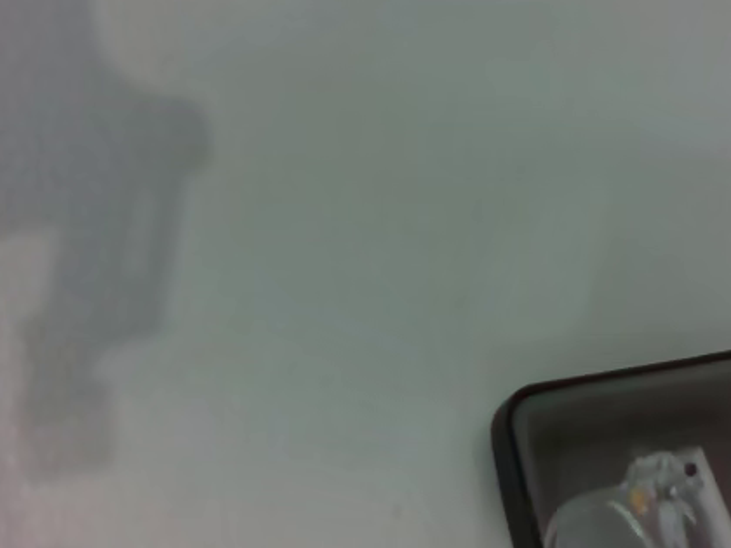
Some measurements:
Tell me which of the point at (623, 63) and the point at (369, 352) sits nearer to the lens. Reply in plain English.

Comparing the point at (623, 63) and the point at (369, 352), the smaller distance from the camera belongs to the point at (369, 352).

how far is it the point at (432, 180) to the point at (623, 63)
Reply in plain English.

From the point at (432, 180) to the point at (623, 63) it is 7.0 centimetres.

Is the point at (319, 124) in excess of 60 centimetres from the lens? Answer yes or no.

No.

What's the as-the-crow-flies distance from the point at (622, 126) to the point at (319, 124)? Reply in plain English.

From the point at (622, 126) to the point at (319, 124) it is 8.4 centimetres.

What's the z-distance of the point at (432, 180) from the camera? Reply in plain English.

From where the picture was taken, the point at (432, 180) is about 27.3 centimetres away.

Can you estimate how far the point at (160, 178) is from the point at (502, 73)? Reply in plain English.

The distance from the point at (502, 73) to the point at (160, 178) is 9.6 centimetres.

